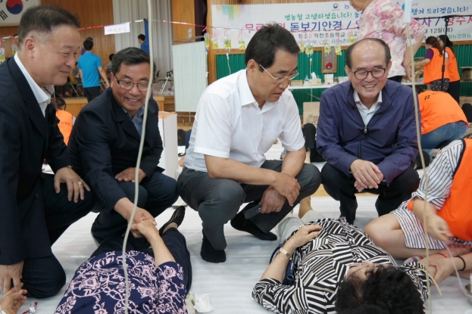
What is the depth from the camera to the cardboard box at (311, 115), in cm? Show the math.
Opposite edges: (315, 101), (315, 126)
True size parallel to the image plane ≈ 34.1 cm
Apparent size = 126 - 101 = 25 px
Focal length ≈ 440 px
Distance = focal length · true size / apparent size = 440 · 34.1 / 25 = 600.2 cm
